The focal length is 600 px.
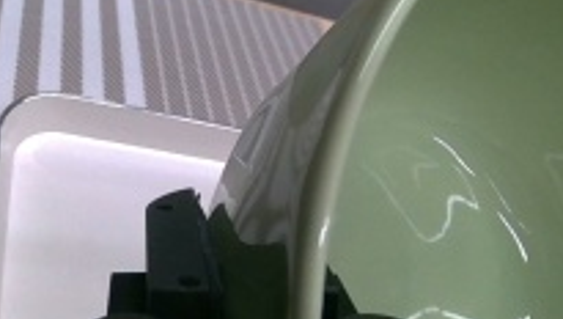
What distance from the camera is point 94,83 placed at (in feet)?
0.99

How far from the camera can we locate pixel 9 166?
0.23 meters

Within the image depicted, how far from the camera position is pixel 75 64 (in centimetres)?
30.7

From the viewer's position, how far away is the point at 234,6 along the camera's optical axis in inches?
17.17

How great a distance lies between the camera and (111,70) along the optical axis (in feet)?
1.04

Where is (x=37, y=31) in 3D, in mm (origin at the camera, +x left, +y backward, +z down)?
(133, -312, -70)

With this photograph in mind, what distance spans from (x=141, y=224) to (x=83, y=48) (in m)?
0.12

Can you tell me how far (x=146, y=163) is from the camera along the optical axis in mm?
274

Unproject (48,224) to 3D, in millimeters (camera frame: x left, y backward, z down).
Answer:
(92, -224, 25)

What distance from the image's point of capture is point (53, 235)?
221mm

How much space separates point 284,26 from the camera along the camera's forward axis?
0.45 m

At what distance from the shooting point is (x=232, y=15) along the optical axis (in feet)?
1.39

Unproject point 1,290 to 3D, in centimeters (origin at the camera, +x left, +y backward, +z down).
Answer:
(9.8, -19.3, 4.6)
